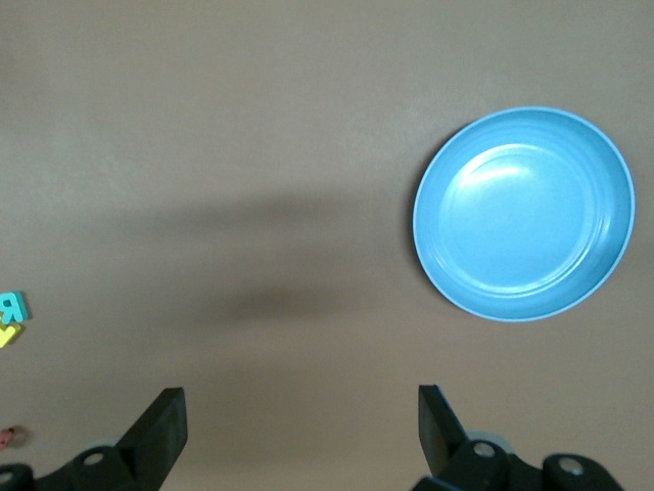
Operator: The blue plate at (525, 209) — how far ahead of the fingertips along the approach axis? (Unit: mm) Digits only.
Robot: 219
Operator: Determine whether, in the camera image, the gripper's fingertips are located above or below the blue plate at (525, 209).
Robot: below
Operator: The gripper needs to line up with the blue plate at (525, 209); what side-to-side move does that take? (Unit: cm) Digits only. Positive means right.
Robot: 20.0
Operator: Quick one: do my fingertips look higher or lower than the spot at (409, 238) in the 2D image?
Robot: lower
